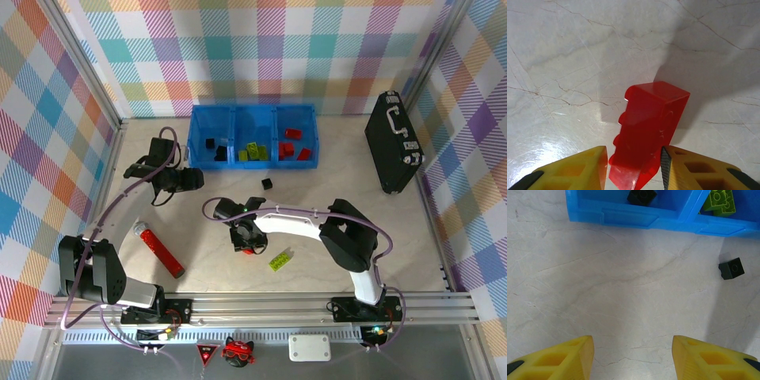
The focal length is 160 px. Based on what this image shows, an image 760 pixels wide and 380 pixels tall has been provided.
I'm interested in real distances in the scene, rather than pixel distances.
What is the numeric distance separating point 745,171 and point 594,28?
0.148m

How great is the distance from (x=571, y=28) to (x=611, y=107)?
0.056m

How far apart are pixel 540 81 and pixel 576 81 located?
2.6cm

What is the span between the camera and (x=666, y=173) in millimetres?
81

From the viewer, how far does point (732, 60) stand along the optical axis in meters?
0.091

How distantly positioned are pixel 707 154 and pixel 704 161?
0.177 ft

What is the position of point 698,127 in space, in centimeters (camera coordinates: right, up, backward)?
(4.7, -2.3, -10.8)

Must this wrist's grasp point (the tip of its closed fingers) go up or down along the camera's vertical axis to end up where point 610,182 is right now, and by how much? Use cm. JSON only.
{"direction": "down", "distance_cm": 4.0}

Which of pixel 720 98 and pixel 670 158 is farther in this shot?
pixel 720 98

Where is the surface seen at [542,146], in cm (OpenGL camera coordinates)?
(-7.4, -4.2, -12.6)

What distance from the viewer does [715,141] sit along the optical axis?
11.1 centimetres

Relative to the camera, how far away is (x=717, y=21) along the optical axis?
0.085 metres

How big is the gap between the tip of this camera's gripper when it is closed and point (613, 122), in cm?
2.9

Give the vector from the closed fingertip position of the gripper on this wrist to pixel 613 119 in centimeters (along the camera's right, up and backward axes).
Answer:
(-1.5, 1.8, -1.9)

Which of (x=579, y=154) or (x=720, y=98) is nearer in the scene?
(x=579, y=154)

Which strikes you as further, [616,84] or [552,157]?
[552,157]

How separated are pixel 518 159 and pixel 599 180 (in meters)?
0.104

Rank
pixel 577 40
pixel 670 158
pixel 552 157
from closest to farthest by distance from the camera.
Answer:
pixel 670 158 < pixel 577 40 < pixel 552 157

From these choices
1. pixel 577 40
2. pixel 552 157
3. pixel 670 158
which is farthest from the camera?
pixel 552 157

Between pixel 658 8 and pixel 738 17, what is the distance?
0.142ft

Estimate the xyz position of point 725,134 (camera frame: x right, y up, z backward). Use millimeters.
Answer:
(66, -27, -108)

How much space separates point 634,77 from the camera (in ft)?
0.327

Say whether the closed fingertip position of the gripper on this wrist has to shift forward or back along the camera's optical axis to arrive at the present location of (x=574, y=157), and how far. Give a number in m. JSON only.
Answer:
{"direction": "back", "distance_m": 0.018}

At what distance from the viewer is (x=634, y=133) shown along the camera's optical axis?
7.6 centimetres

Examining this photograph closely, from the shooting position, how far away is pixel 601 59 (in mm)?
97

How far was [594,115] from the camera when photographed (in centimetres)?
11.2

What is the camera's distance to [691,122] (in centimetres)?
10.7
